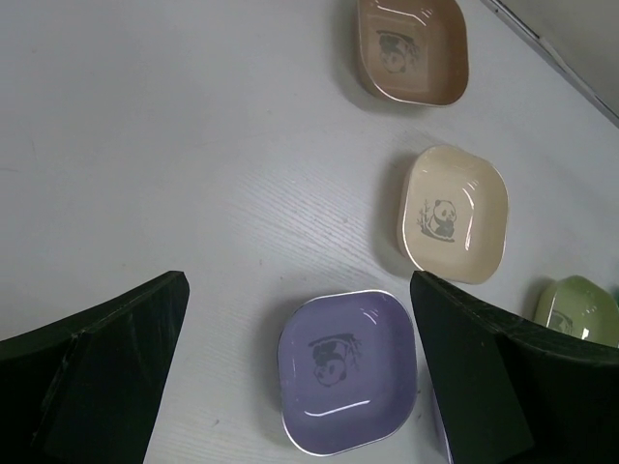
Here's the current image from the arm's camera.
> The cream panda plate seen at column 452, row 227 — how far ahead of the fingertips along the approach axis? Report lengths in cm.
about 20.8 centimetres
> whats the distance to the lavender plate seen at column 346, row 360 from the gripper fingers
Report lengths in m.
about 0.260 metres
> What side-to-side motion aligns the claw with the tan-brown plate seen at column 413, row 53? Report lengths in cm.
right: 12.5 centimetres
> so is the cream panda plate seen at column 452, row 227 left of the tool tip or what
no
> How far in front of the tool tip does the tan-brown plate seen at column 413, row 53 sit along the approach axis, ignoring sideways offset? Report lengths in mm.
about 360 millimetres
